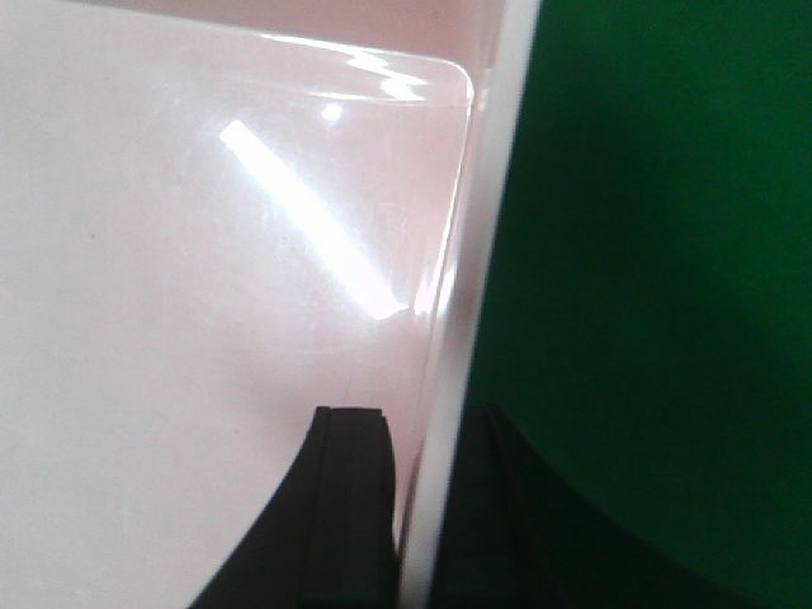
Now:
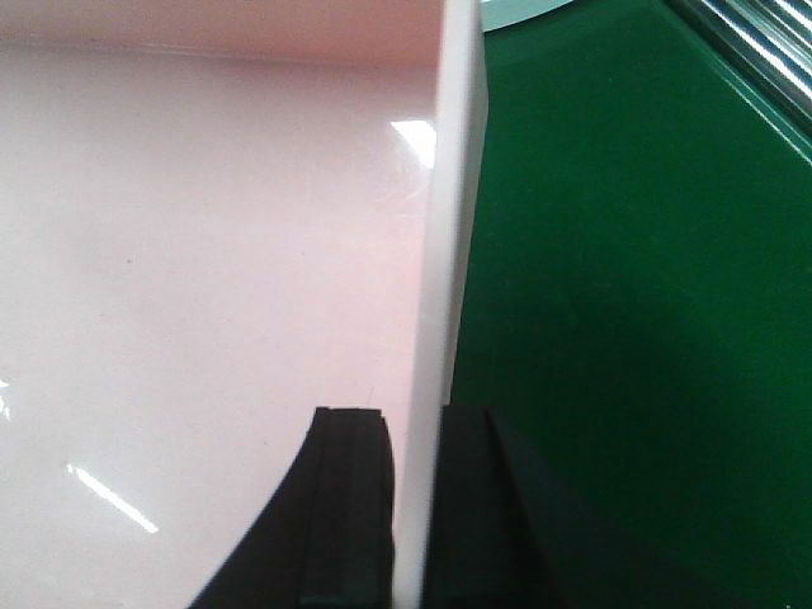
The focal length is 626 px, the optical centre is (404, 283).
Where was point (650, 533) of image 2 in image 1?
[706, 575]
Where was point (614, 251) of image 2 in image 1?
[668, 134]
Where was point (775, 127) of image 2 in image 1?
out of view
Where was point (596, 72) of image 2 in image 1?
out of view
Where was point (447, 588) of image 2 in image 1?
on the gripper
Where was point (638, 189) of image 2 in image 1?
[712, 20]
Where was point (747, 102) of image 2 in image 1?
out of view
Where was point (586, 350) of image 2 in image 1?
[618, 302]
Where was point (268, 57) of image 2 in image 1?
out of view
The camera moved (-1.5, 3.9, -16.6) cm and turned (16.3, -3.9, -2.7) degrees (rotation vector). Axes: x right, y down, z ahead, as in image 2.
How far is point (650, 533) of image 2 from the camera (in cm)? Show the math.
Match in image 1: (706, 575)
Lens distortion: small
Without the rotation = (706, 575) rotated by (-16.3, 3.9, 2.7) degrees = (811, 873)
Parallax in y = 873 - 533 = 340 px
Pixels from centre = 873 - 283 = 590 px
Depth = (focal length · move down - pixels from centre · move ahead) / parallax = (626 · 3.9 - 590 · (-16.6)) / 340 = (2441.4 - (-9794)) / 340 = 12235.4 / 340 = 36.0 cm
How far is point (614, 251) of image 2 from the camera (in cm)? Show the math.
Match in image 1: (668, 134)
Lens distortion: small
Without the rotation = (668, 134) rotated by (-16.3, 3.9, 2.7) degrees = (716, 327)
Parallax in x = 716 - 614 = 102 px
Pixels from centre = 716 - 404 = 312 px
Depth = (focal length · move right - pixels from centre · move ahead) / parallax = (626 · (-1.5) - 312 · (-16.6)) / 102 = (-939 - (-5179.2)) / 102 = 4240.2 / 102 = 41.6 cm
